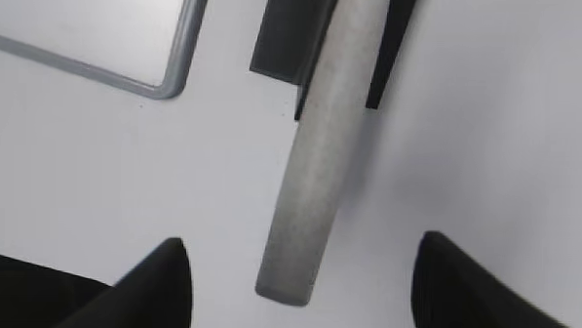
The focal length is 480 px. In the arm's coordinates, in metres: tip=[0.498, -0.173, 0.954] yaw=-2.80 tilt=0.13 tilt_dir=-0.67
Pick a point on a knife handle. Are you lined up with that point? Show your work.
Knife handle: at (323, 144)
Going straight down, the gripper lands at: (309, 232)
Offset right in the picture ≈ 0.004 m
Offset up in the picture ≈ 0.027 m
Picture right, in the arm's axes = (cos(yaw), sin(yaw)) = (cos(-2.80), sin(-2.80)) = (-0.942, -0.335)
Picture up, in the arm's axes = (-sin(yaw), cos(yaw)) = (0.335, -0.942)
Move = offset right × picture right + offset up × picture up = 0.004 × (-0.942, -0.335) + 0.027 × (0.335, -0.942) = (0.005, -0.027) m
Goal = tip + move = (0.498, -0.173) + (0.005, -0.027) = (0.503, -0.200) m
Distance to move = √(0.005² + (-0.027)²) = 0.027 m
Lined up (within 0.02 m)? 0.027 ≥ 0.02, so no
